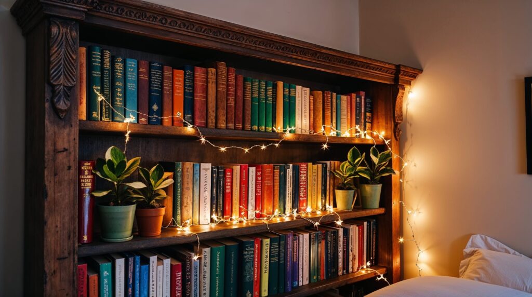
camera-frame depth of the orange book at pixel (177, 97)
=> approximately 1.806 m
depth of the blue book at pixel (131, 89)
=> approximately 1.720 m
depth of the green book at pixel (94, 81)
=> approximately 1.637 m
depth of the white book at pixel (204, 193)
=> approximately 1.904 m
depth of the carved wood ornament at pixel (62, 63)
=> approximately 1.483 m
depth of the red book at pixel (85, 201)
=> approximately 1.589 m
